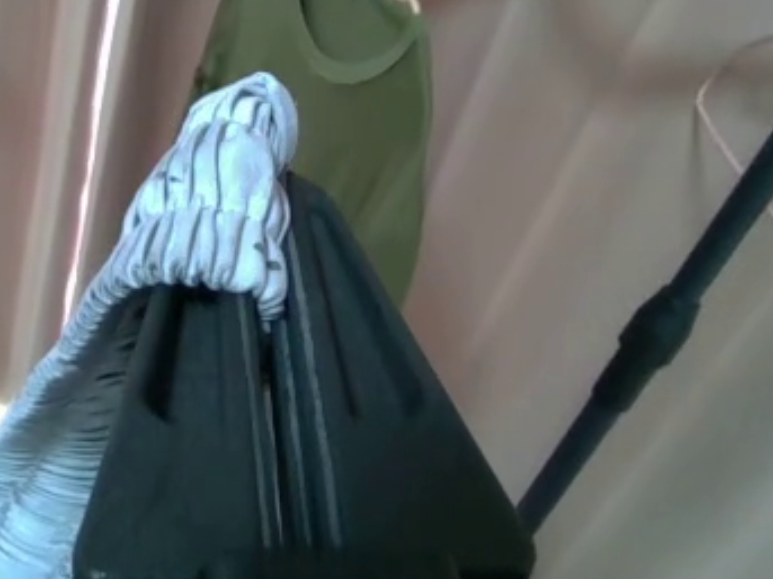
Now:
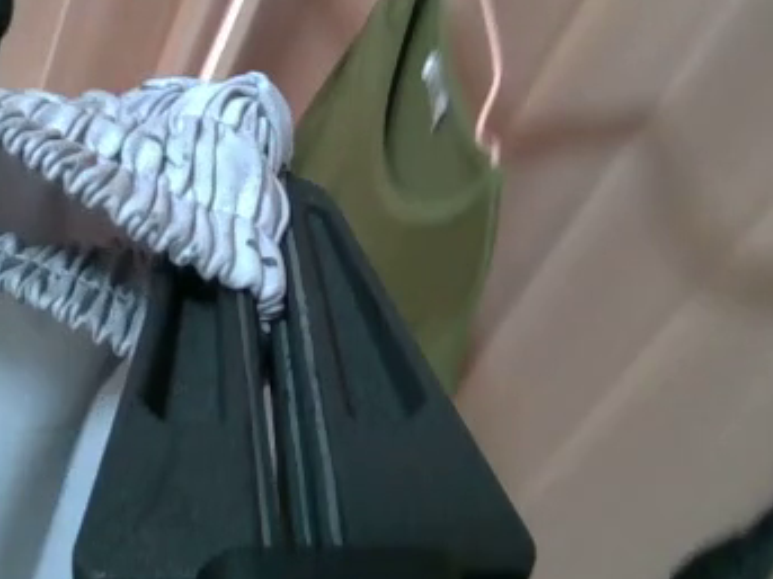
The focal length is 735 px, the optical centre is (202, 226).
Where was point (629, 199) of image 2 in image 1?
[529, 26]
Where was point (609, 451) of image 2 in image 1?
[549, 255]
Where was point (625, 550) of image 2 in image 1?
[576, 337]
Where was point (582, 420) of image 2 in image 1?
[521, 234]
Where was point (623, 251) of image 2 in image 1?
[531, 74]
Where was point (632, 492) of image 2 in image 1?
[573, 285]
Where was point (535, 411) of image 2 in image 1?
[480, 236]
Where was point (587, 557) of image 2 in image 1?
[545, 351]
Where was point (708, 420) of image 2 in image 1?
[626, 207]
